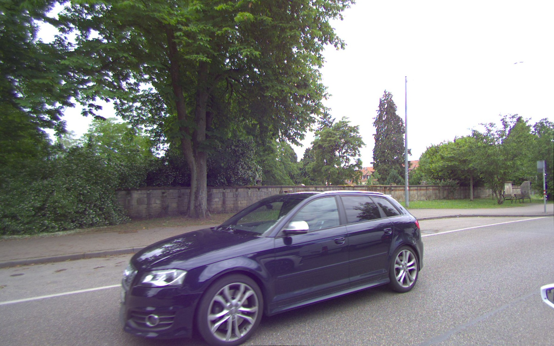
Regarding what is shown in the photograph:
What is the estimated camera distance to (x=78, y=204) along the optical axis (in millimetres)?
9515

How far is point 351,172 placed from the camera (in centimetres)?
5804

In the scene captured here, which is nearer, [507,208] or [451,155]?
[507,208]

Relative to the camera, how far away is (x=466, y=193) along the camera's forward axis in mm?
30735

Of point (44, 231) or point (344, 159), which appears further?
point (344, 159)

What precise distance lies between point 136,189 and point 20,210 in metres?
4.45

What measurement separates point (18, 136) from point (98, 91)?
322 inches

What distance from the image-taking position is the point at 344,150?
194ft

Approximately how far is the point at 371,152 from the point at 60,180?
178 feet

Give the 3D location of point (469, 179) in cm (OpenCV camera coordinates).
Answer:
(1717, 36, 2557)

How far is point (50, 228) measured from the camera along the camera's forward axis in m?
8.93

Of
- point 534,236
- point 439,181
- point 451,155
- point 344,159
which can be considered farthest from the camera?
point 344,159

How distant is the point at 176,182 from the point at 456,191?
1085 inches

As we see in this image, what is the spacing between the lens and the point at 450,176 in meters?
30.0

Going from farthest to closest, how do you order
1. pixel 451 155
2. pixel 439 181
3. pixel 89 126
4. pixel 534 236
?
pixel 89 126, pixel 439 181, pixel 451 155, pixel 534 236

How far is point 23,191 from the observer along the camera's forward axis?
885cm

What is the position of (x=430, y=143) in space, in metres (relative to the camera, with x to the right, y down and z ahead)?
(17.53, -3.57, 32.92)

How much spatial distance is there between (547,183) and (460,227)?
24.2 meters

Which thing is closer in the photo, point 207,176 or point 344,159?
point 207,176

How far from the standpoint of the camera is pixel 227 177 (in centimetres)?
1595

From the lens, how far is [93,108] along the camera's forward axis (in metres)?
10.3

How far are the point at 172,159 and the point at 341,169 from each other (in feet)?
145

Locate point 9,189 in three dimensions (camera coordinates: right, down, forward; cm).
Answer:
(-871, 45, 917)
